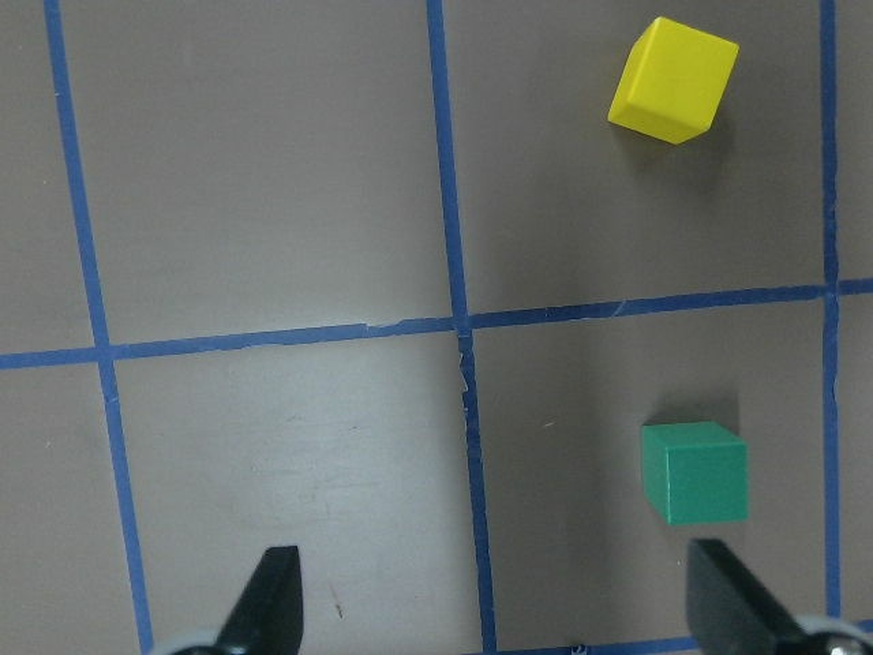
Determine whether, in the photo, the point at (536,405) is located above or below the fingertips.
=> above
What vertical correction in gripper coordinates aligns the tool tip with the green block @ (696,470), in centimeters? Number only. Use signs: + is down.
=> +4.9
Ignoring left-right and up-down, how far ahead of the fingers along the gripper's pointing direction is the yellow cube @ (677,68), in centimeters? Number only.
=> 21.0
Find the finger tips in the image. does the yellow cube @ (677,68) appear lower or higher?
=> higher
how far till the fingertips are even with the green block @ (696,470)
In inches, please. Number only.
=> 8.2
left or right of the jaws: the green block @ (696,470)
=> right
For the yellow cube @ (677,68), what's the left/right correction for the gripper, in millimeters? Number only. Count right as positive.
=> +116
